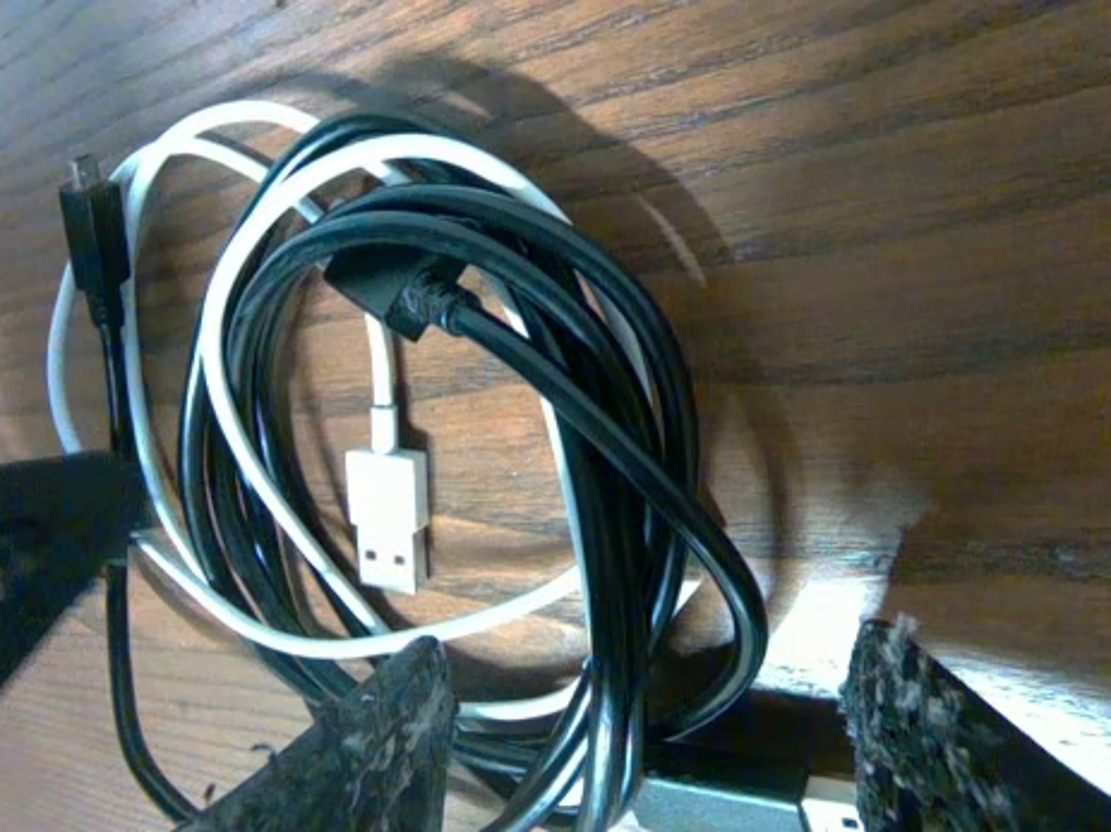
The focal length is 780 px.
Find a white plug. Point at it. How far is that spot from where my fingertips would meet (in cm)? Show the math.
Where the fingertips would meet: pixel (629, 713), depth ≈ 9.5 cm
White plug: pixel (385, 468), depth ≈ 13.6 cm
Ahead = object depth - fingertip depth = 13.6 - 9.5 = 4.1 cm
Right of the fingertips ≈ -4.3 cm
Down from the fingertips ≈ -2.8 cm
Total distance = √(ahead² + right² + down²) = √(4.1² + (-4.3)² + (-2.8)²) = 6.6 cm
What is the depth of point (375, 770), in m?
0.074
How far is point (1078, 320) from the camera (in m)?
0.085
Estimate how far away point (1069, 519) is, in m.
0.090
